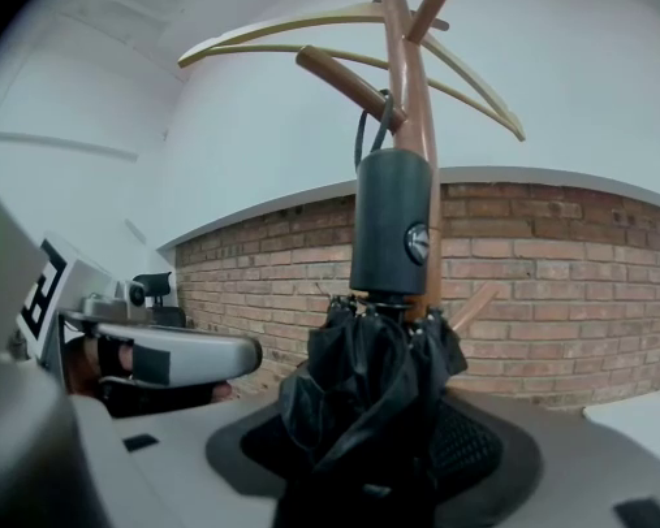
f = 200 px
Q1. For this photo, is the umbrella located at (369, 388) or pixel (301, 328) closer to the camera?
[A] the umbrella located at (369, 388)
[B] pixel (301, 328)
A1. [A]

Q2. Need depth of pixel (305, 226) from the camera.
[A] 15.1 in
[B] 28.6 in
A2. [B]

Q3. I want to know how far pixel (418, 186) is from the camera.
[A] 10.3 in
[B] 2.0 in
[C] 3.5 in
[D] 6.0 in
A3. [C]

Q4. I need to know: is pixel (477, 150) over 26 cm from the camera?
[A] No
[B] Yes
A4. [B]

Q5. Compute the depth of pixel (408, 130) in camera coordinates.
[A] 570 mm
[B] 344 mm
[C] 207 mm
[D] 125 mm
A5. [D]

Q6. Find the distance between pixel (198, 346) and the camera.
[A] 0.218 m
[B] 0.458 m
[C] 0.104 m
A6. [C]

